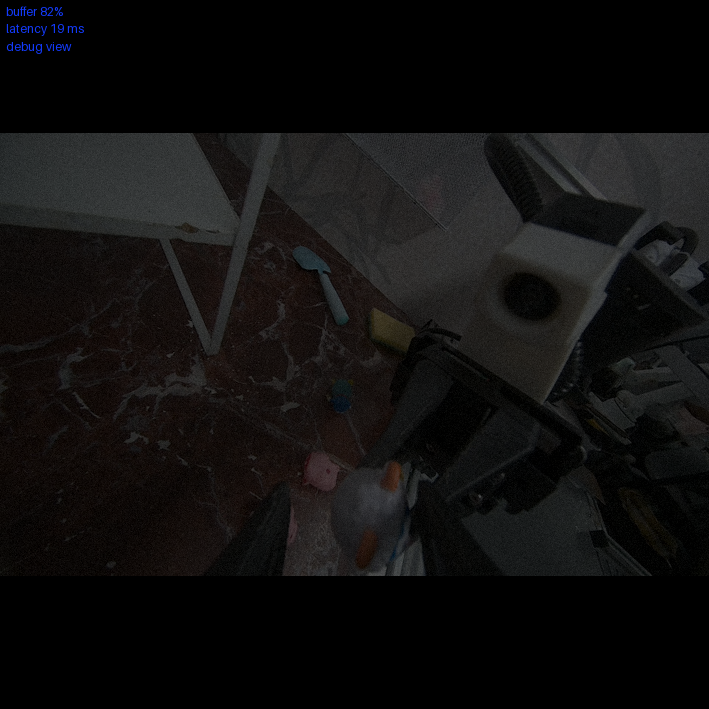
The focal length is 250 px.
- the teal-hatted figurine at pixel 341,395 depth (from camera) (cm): 35
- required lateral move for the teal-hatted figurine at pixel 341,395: left
